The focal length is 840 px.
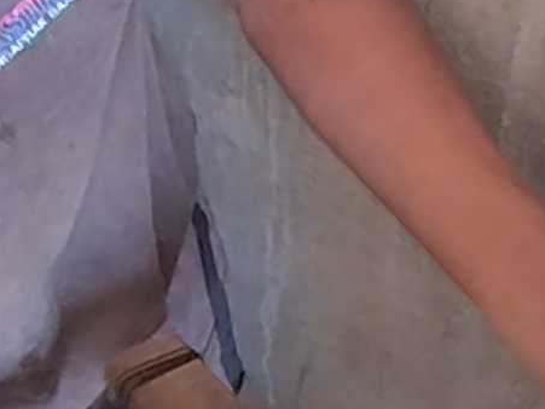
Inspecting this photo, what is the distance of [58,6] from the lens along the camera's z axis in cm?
28.1

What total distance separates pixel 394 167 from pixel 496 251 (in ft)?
0.212

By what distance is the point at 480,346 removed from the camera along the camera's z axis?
0.632 meters

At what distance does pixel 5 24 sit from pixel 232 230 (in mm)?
470

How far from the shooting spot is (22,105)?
0.962 ft

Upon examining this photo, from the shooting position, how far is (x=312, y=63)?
41.6 cm

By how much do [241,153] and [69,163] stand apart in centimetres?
33.5

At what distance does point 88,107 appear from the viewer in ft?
1.067

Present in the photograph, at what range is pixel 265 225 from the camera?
0.699 metres

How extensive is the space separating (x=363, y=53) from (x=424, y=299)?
0.938ft

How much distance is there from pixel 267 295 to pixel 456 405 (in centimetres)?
19.0

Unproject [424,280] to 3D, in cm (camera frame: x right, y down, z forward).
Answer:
(11.5, 5.7, 62.1)

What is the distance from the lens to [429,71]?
0.396m

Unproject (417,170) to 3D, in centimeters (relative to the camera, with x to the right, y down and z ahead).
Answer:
(7.1, -1.7, 40.4)

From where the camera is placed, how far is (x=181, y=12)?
600 millimetres

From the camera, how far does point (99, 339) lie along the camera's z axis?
42.8 centimetres

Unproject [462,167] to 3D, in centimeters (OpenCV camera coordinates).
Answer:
(9.1, -1.8, 39.2)
